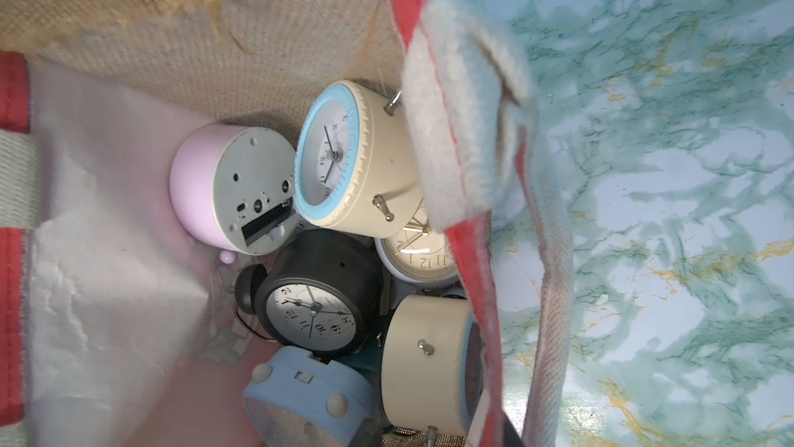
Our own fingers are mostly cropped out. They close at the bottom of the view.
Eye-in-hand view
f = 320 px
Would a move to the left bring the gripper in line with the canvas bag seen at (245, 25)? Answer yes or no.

yes

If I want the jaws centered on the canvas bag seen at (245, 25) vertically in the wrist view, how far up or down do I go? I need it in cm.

up 10.3 cm

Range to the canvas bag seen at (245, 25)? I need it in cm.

around 11.8 cm

